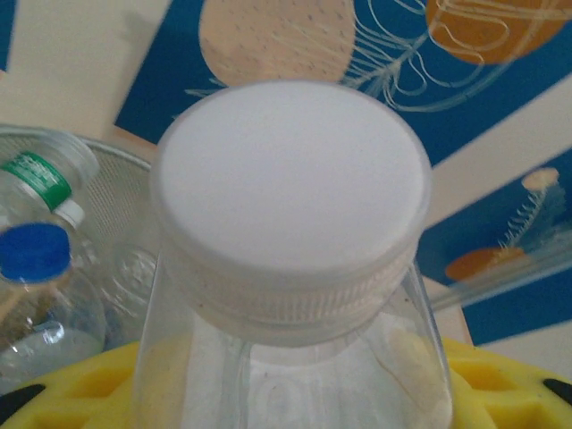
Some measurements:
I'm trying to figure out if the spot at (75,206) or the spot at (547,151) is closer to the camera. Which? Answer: the spot at (75,206)
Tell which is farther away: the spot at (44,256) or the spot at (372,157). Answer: the spot at (44,256)
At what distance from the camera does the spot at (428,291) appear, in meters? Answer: 0.865m
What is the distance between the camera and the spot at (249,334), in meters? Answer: 0.059m
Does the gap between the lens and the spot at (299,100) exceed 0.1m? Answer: no
